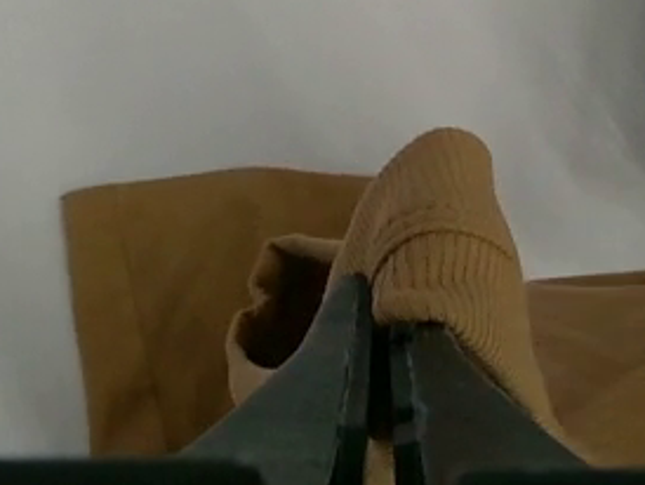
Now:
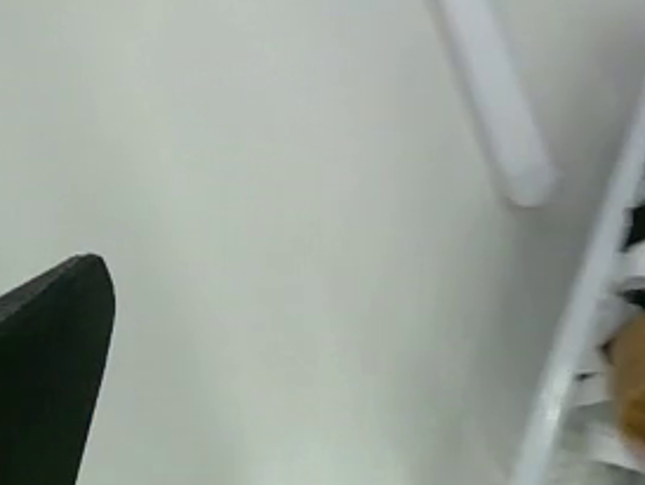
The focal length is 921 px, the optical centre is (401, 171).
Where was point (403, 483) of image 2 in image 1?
[543, 144]
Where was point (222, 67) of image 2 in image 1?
out of view
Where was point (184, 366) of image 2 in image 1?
[342, 51]
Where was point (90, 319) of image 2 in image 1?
on the gripper
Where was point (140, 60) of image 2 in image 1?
out of view
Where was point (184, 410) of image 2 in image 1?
[349, 88]
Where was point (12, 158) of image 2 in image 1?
out of view
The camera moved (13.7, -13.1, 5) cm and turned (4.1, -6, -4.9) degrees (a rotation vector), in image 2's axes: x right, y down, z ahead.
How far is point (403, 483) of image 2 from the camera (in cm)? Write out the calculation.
In image 1: (543, 144)
Lens distortion: small
Without the rotation = (543, 144) rotated by (-4.1, 6, 4.9) degrees = (643, 227)
Parallax in y = 227 - 483 = -256 px
Pixels from centre = 227 - 171 = 56 px
Depth = (focal length * move down - pixels from centre * move ahead) / parallax = (921 * (-13.1) - 56 * 5) / (-256) = (-12065.1 - 280) / (-256) = -12345.1 / (-256) = 48.2 cm
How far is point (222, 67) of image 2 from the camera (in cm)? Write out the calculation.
In image 1: out of view, so can't triangulate
Depth: about 54.2 cm
